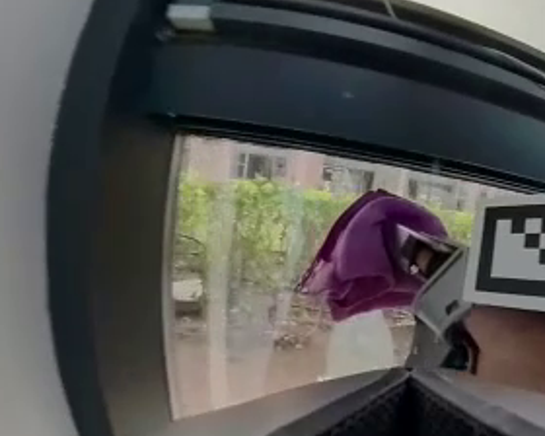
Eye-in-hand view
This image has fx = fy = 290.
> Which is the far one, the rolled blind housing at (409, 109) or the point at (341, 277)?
the point at (341, 277)
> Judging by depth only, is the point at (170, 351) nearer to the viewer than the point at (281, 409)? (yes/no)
no
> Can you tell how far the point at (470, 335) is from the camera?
around 13.2 cm
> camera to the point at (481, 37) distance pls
around 18.1 cm
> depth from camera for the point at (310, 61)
around 21.7 cm
